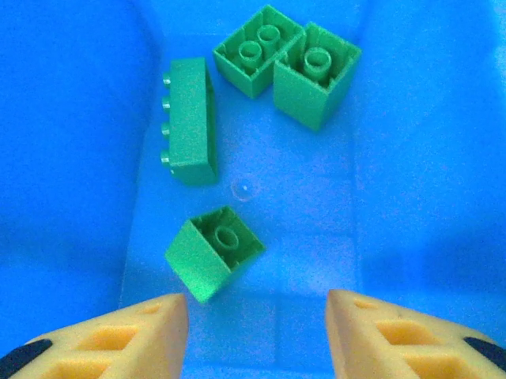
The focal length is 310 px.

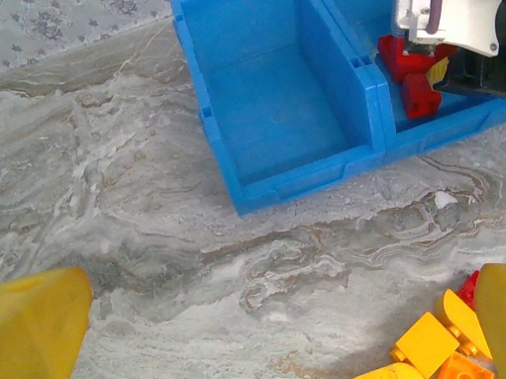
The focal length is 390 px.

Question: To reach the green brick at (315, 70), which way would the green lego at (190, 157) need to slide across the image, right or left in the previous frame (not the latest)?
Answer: Right

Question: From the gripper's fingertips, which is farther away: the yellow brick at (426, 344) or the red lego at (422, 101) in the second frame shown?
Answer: The red lego

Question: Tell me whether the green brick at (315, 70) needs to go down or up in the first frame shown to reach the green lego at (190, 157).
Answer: Down

